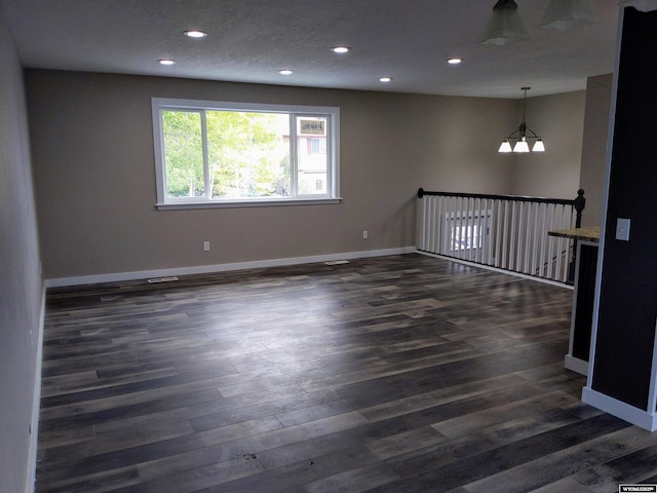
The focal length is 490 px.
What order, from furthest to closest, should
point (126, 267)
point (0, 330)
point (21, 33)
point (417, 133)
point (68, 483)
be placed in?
point (417, 133)
point (126, 267)
point (21, 33)
point (68, 483)
point (0, 330)

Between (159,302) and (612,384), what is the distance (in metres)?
4.07

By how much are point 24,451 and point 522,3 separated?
3777mm

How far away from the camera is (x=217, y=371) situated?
3408 millimetres

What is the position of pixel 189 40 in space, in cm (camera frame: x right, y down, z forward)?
(-119, -175, 421)

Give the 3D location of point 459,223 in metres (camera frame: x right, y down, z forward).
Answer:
(2.07, -0.36, 7.79)

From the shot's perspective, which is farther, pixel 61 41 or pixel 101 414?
pixel 61 41

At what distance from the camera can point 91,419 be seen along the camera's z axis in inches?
109

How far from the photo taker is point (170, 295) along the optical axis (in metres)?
5.39

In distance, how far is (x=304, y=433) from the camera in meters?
2.62

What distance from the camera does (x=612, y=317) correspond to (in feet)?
9.04

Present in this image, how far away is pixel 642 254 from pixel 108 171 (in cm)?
549

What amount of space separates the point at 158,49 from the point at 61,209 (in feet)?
7.77

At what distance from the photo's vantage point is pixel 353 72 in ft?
18.8

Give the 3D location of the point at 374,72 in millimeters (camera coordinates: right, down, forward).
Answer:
(531, -2022, 5734)

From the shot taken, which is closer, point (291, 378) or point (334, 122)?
point (291, 378)

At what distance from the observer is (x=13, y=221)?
2.63 m

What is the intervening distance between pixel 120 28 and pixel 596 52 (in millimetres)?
4401

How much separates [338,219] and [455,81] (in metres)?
2.49

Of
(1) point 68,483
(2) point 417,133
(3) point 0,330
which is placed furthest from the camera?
(2) point 417,133

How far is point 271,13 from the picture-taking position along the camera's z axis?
3.48m

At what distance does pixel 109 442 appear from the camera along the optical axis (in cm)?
254

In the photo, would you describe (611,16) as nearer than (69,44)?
Yes
